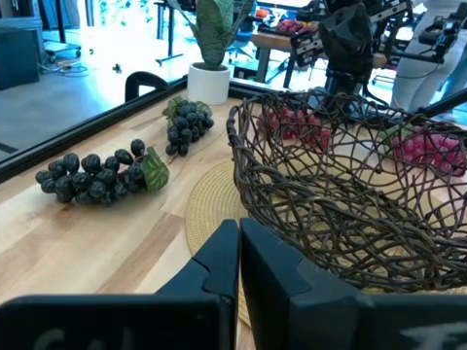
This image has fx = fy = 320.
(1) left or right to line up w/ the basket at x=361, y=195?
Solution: right
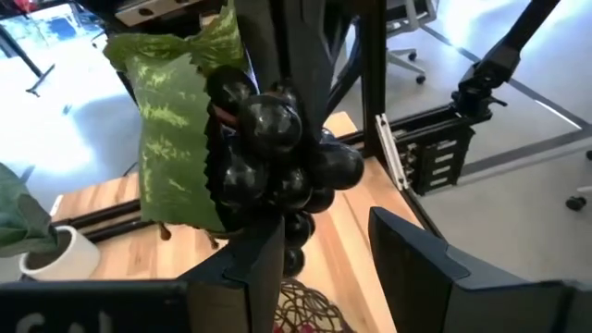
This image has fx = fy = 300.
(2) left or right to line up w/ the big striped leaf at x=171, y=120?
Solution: left
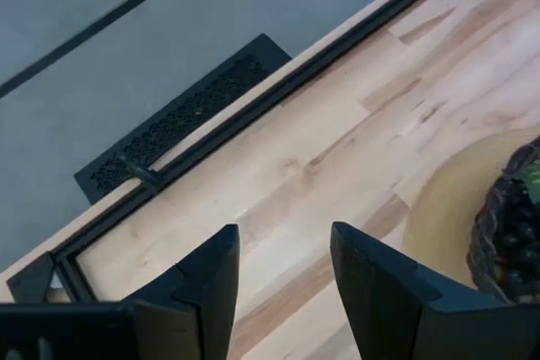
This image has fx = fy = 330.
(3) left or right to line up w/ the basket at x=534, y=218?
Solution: right
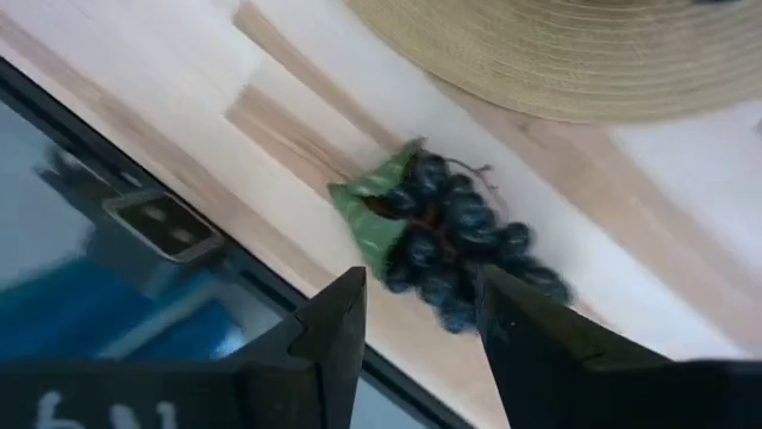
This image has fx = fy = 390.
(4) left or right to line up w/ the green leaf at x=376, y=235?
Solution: left
